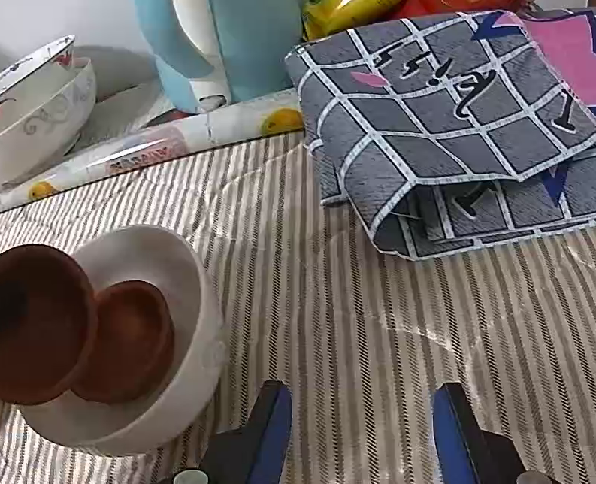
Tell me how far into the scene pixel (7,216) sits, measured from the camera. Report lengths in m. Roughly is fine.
0.42 m
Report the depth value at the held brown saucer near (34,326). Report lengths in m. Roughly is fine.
0.18 m
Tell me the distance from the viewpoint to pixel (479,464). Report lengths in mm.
74 mm
